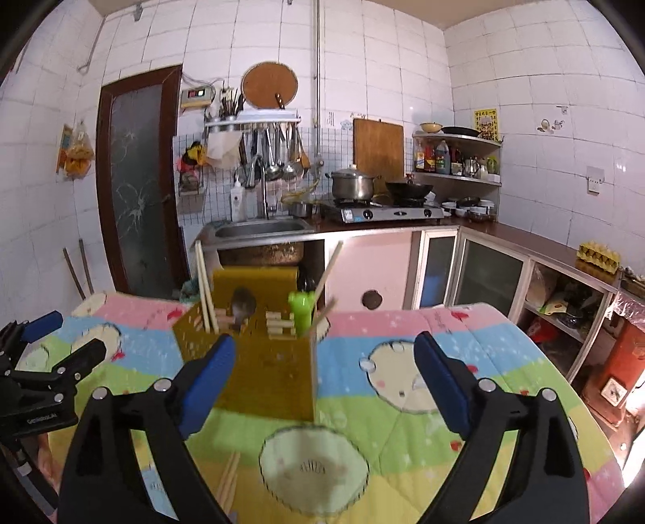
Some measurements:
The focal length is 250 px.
Which of the spot at (405, 418) and the spot at (489, 302) is at the greater distance from the camera? Use a full sentence. Between the spot at (405, 418) and the spot at (489, 302), the greater distance from the camera belongs to the spot at (489, 302).
Which of the spot at (170, 196) and the spot at (437, 83) is at the greater distance from the camera? Use a full sentence. Between the spot at (170, 196) and the spot at (437, 83), the greater distance from the camera belongs to the spot at (437, 83).
Which of the spot at (417, 427) and the spot at (210, 463) is at the greater distance from the camera? Use a full sentence. Between the spot at (417, 427) and the spot at (210, 463), the greater distance from the camera belongs to the spot at (417, 427).
